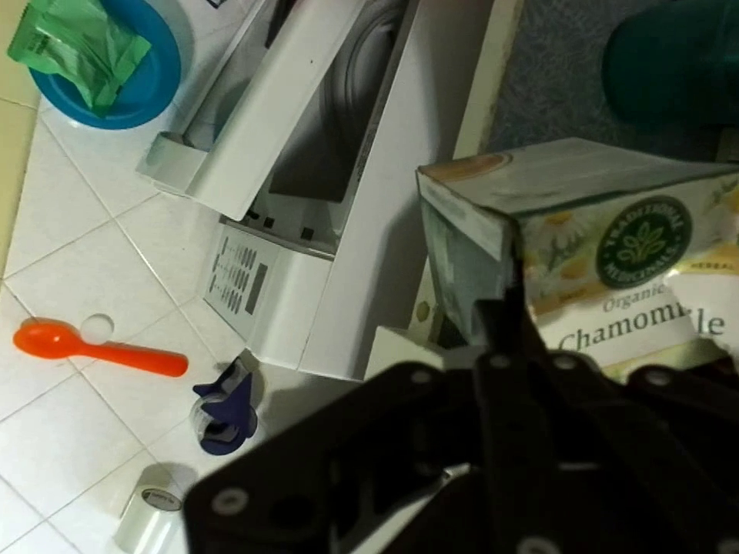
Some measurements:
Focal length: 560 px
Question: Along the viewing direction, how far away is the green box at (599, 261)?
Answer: 165 mm.

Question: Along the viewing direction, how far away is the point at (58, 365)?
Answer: 561 mm.

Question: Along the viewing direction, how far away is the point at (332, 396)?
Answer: 706 mm.

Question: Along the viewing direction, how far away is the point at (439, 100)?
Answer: 400 mm.

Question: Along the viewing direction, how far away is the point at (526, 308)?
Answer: 159 mm.

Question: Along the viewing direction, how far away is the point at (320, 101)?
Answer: 578 mm.

